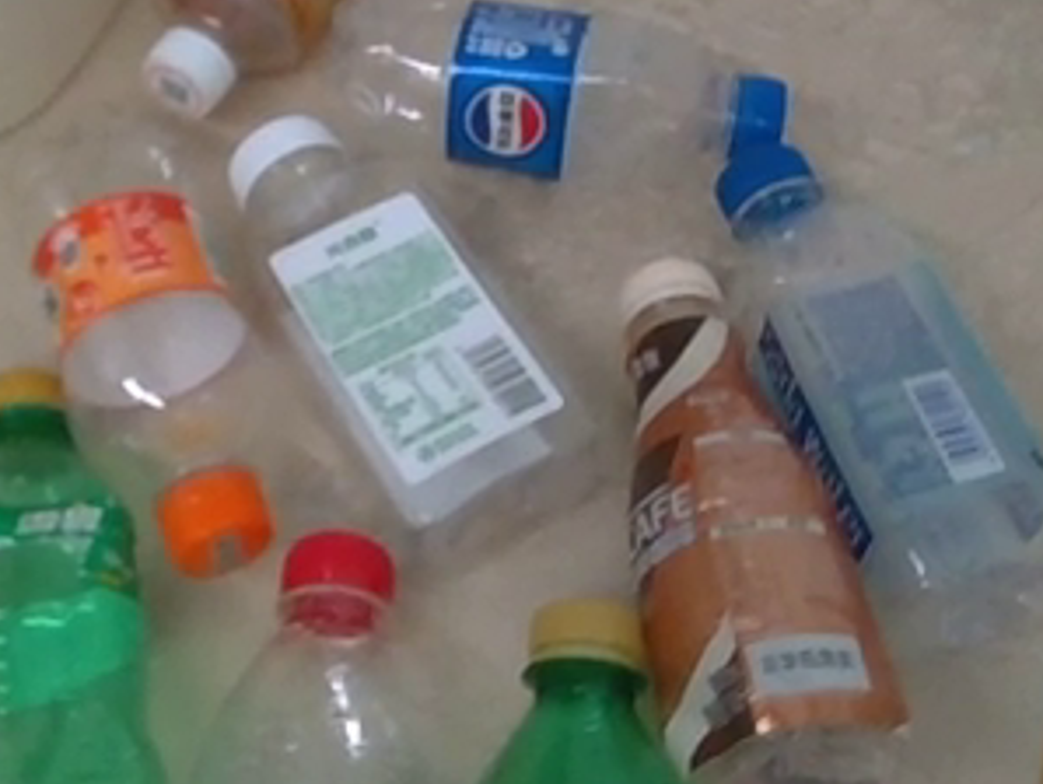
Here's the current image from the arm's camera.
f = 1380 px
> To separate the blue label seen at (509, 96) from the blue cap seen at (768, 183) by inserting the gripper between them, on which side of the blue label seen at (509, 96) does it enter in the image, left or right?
right
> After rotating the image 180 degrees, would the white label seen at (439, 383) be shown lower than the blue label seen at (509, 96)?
no
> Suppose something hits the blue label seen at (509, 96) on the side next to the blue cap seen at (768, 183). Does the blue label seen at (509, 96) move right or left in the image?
left
